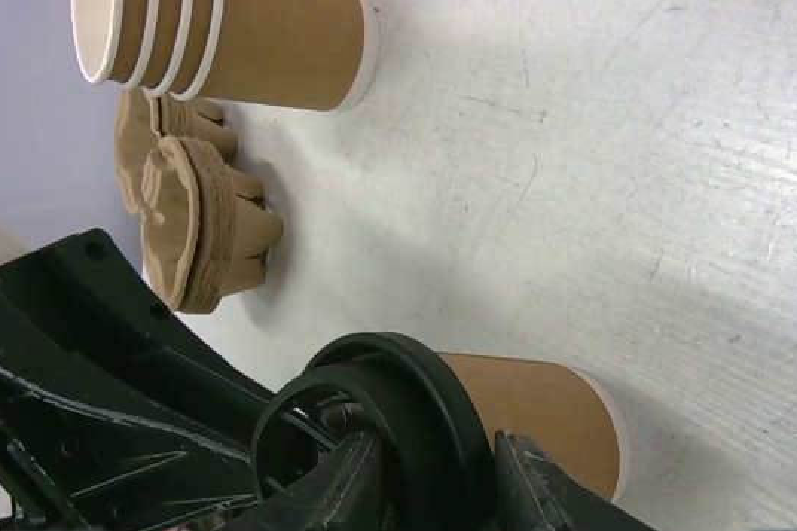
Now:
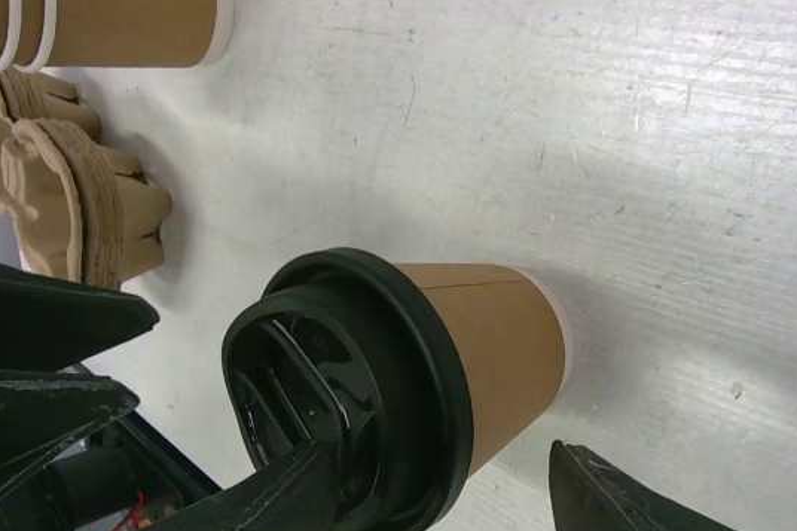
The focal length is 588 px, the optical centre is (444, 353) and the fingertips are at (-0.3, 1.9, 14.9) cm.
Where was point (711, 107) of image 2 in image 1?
out of view
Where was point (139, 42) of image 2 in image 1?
[278, 83]
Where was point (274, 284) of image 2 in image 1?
[322, 355]
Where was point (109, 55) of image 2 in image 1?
[254, 93]
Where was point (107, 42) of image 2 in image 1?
[255, 80]
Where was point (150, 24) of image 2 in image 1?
[292, 68]
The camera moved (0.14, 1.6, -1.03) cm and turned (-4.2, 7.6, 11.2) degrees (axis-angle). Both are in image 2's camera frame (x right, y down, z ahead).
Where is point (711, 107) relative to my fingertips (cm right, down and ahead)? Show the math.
In image 1: out of view, so can't triangulate
Depth by eye: about 17.4 cm
Right of the camera: about 8.0 cm
Down from the camera: about -7.4 cm
From the fingertips = (right, down, depth) - fingertips = (8.0, -7.4, 17.4) - (-0.3, 1.9, 14.9) = (8.3, -9.3, 2.5) cm
Would closing now pinch that exact spot? no
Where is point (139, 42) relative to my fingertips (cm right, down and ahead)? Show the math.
In image 1: (278, 83)
Lens distortion: small, but there's too little parallax to triangulate reliably
Depth by eye: about 27.8 cm
Right of the camera: about -14.7 cm
Down from the camera: about -14.9 cm
From the fingertips = (right, down, depth) - fingertips = (-14.7, -14.9, 27.8) - (-0.3, 1.9, 14.9) = (-14.4, -16.8, 12.9) cm
Would closing now pinch that exact spot? no
